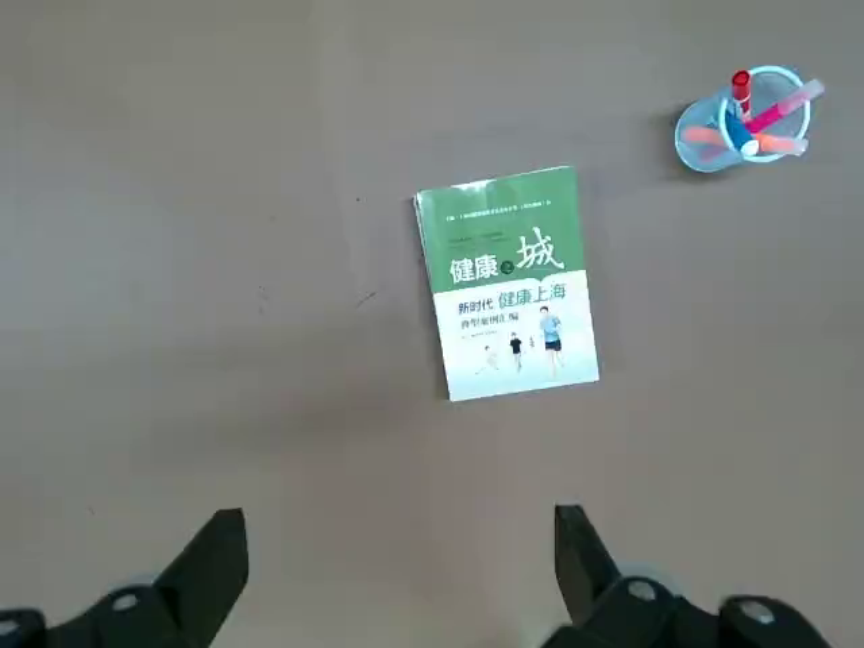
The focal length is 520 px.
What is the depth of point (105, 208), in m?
0.605
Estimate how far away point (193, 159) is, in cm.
59.9
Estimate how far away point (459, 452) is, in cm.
65.5
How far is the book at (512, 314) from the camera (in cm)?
58.3
